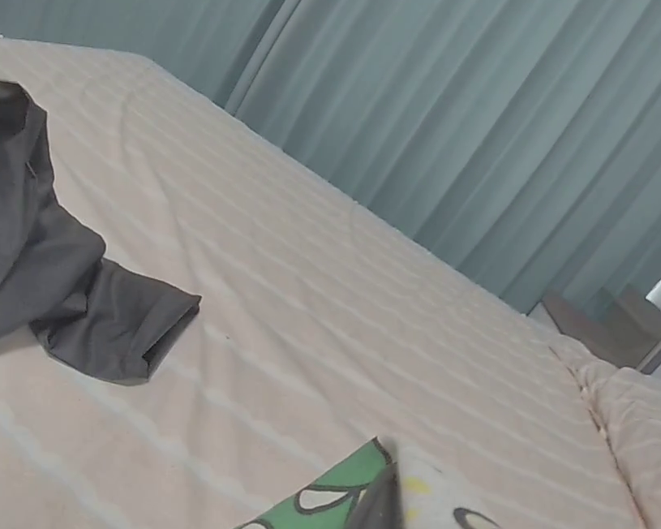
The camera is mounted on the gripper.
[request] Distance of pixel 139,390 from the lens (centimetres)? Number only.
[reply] 36.0
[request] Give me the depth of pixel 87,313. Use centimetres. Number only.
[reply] 37.3
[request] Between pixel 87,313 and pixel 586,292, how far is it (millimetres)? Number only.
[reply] 1638
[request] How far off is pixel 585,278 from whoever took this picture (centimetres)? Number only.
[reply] 143.6
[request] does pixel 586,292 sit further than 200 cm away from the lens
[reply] No
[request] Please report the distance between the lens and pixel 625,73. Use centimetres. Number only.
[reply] 112.2
